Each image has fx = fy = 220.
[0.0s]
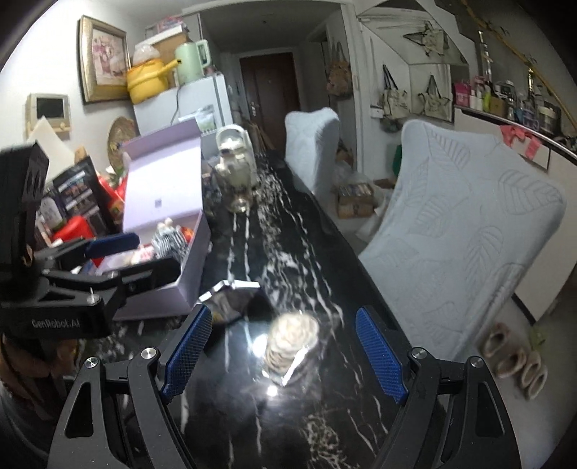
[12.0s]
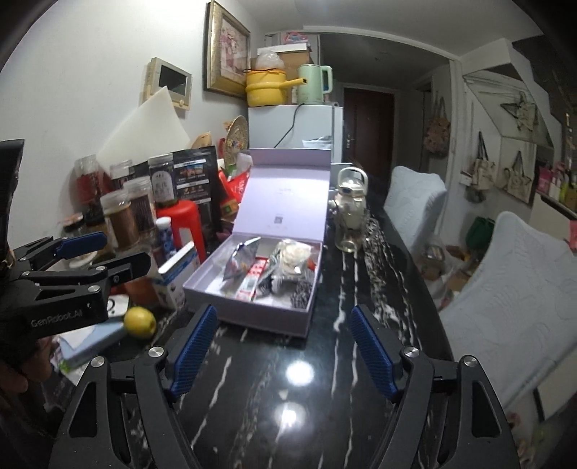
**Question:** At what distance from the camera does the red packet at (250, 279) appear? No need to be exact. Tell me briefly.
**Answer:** Roughly 44 cm.

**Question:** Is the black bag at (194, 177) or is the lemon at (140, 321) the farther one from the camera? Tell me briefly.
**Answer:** My answer is the black bag.

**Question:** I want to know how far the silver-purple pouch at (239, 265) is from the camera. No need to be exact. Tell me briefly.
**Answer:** I'd say 42 cm.

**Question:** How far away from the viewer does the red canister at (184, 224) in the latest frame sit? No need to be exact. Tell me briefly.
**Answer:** Its depth is about 44 cm.

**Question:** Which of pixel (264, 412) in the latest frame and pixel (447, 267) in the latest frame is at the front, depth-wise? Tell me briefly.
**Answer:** Pixel (264, 412) in the latest frame is in front.

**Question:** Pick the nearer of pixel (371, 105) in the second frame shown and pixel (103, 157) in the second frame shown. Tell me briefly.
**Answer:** The closer one is pixel (103, 157) in the second frame shown.

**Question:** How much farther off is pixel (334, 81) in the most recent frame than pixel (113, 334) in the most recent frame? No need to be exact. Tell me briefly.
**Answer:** Estimated 266 cm.

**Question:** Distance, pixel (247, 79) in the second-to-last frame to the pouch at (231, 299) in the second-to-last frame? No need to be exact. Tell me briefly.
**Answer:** My estimate is 401 cm.

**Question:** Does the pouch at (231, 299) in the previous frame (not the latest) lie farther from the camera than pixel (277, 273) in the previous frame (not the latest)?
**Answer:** no

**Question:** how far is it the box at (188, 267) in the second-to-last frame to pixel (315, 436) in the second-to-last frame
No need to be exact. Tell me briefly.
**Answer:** It comes to 28 cm.

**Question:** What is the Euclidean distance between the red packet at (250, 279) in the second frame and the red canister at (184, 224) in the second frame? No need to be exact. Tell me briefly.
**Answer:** About 18 cm, straight-line.

